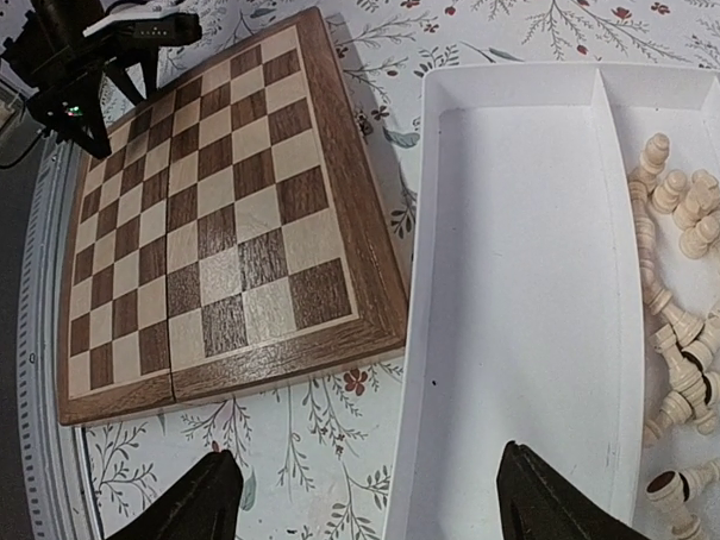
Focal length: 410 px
Input: Has point (155, 24) got more than 10 centimetres of space between it and the camera? Write 1 for yes and 0 for no.
Output: 1
Input: How far is point (57, 181) from me, looking through this camera in centimeters? A rough figure will do. Don't use digits.
Output: forty centimetres
Input: distance from camera to point (463, 366) in centimeters? A rough figure will do. Don't use digits.
Output: nineteen centimetres
Input: Distance from point (57, 181) to point (676, 32) in centimeters? A rough figure will do. Don't use digits.
Output: sixty-five centimetres
Input: What's the camera's distance to point (676, 32) in centimeters? A rough figure will do. Don't use digits.
Output: twenty centimetres
Input: Say how far point (307, 374) is from point (463, 366). Report lengths in centimeters. A rough figure will do. Don't use digits.
Output: eight centimetres
